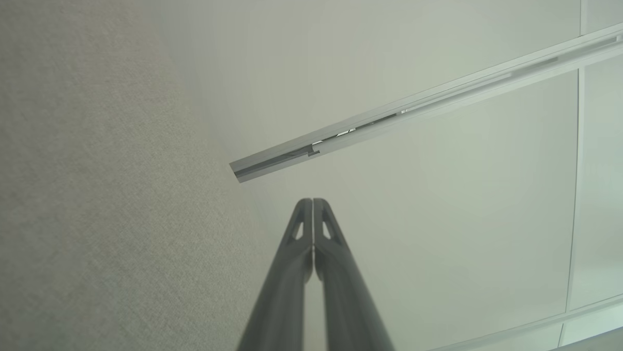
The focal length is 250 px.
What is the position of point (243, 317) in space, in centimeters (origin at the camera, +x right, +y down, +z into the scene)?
(-8.0, 16.6, 28.9)

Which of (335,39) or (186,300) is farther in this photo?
(335,39)

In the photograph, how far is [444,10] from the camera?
601mm

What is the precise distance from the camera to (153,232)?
211 millimetres

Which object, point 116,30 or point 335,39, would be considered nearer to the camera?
point 116,30

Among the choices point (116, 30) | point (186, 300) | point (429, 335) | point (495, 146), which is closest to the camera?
point (186, 300)

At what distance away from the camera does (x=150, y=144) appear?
0.809 feet

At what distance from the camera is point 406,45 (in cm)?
63.0

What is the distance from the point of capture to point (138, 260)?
0.188 m

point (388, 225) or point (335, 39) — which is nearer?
point (335, 39)

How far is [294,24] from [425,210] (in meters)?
0.650

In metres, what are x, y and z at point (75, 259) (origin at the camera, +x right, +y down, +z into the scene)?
(-0.142, 0.050, 0.147)

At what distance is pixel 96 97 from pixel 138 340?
7.41 inches

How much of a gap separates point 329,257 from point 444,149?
30.23 inches

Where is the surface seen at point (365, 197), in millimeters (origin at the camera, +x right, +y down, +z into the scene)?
(170, 68, 787)

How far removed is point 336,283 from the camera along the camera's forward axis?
69 millimetres

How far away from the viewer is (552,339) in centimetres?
103.9

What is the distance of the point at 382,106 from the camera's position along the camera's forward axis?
68.5cm

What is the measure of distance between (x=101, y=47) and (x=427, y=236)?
899 mm

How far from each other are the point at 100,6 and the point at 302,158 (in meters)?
0.542

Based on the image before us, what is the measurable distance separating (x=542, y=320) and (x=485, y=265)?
46.5cm

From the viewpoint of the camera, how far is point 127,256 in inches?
7.13

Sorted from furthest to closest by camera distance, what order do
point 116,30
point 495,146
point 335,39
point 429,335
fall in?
point 429,335 → point 495,146 → point 335,39 → point 116,30
